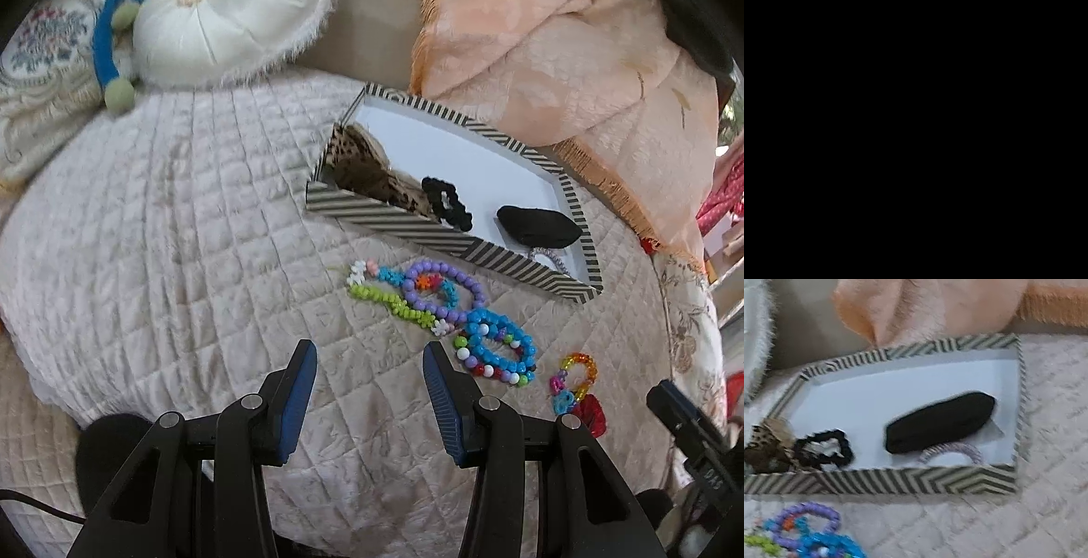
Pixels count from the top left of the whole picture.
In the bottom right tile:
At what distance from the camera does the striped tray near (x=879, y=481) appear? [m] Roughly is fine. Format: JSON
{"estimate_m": 0.27}

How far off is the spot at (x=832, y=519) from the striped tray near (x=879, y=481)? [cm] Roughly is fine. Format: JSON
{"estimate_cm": 6}

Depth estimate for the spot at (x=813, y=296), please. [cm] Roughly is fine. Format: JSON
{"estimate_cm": 60}

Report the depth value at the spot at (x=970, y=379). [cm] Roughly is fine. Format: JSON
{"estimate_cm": 39}

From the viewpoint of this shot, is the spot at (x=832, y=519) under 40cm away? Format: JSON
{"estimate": true}

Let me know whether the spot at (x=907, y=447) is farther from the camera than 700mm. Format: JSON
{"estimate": false}

